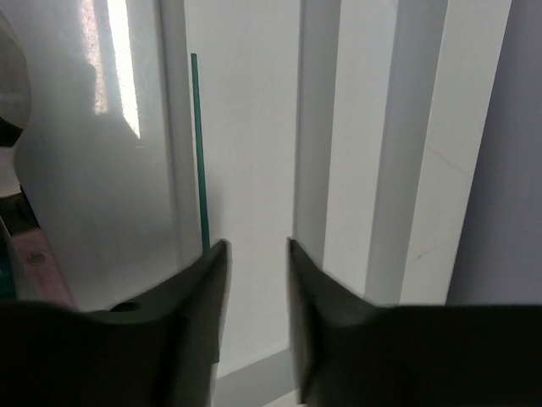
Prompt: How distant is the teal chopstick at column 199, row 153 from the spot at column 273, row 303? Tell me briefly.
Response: About 0.125 m.

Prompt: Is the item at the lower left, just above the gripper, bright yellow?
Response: No, it's pink.

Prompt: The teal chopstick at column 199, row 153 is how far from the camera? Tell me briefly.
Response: Somewhere near 0.176 m.

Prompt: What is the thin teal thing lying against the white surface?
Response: A slim stick, like a chopstick

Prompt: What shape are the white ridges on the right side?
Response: They are long, straight strips running side by side.

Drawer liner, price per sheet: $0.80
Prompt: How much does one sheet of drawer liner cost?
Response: $0.80 per sheet

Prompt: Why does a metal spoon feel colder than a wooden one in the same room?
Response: Metal conducts heat away from your hand faster than wood does.

